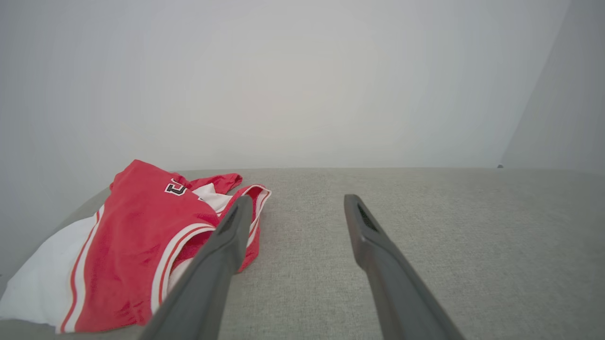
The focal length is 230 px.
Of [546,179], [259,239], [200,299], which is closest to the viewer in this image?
[200,299]

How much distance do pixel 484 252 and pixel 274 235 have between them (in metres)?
0.240

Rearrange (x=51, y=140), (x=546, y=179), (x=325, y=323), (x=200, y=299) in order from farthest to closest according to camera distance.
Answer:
(x=51, y=140), (x=546, y=179), (x=325, y=323), (x=200, y=299)

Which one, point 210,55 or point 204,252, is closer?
point 204,252

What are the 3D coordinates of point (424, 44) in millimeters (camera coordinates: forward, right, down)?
(515, 278, -268)

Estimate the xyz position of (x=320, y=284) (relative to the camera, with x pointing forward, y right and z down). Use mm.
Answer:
(224, 19, 117)

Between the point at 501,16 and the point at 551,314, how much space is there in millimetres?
597

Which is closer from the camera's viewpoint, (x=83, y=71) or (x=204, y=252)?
(x=204, y=252)

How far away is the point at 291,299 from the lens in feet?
0.696

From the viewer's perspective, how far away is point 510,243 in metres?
0.266

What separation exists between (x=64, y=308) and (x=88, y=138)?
555 millimetres

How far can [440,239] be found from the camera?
272mm

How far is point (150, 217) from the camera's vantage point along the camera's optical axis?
23.1 centimetres

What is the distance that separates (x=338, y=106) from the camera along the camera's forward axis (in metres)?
0.572

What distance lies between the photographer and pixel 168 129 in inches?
22.73

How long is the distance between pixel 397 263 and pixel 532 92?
806 mm

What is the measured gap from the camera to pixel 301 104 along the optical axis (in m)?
0.565

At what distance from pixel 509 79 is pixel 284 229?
0.676m

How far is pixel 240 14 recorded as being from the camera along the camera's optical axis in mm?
467

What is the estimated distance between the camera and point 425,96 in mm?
571

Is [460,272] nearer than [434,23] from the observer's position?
Yes

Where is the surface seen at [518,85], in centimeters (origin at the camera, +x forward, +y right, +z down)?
(57.1, 55.6, -20.0)

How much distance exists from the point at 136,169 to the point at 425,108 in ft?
2.030
